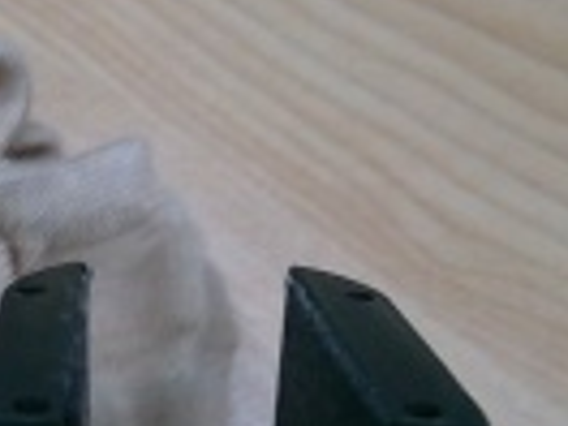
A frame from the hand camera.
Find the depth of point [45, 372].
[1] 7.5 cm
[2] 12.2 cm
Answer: [1]
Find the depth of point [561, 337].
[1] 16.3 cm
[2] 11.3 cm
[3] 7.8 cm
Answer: [1]
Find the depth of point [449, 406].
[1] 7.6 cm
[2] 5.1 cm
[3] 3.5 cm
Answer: [1]
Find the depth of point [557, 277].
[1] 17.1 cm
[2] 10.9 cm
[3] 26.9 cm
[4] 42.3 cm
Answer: [1]
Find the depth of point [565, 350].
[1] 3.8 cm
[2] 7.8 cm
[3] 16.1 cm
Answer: [3]
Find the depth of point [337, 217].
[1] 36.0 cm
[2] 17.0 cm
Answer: [2]
